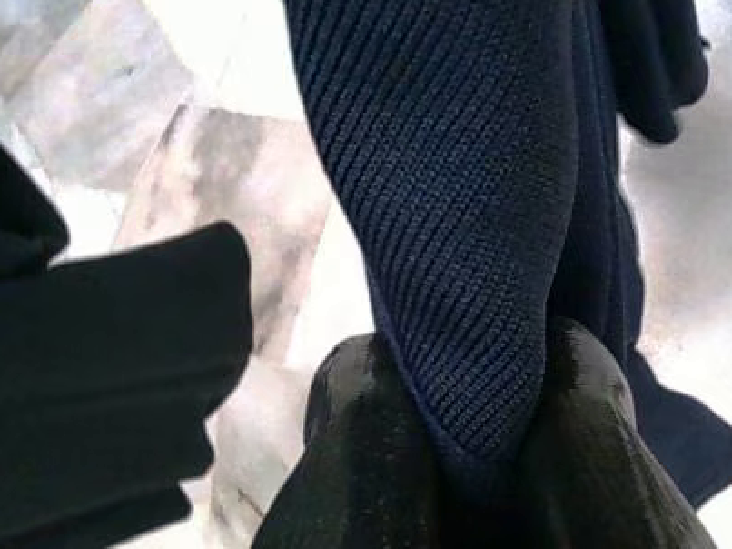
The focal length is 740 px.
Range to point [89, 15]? 108 centimeters
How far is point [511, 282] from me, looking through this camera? 6 centimeters
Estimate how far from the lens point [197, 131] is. 99 centimeters
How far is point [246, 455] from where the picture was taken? 97 centimeters
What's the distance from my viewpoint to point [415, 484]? 6 centimeters
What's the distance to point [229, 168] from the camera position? 97 centimeters
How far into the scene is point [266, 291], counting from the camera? 95 centimeters
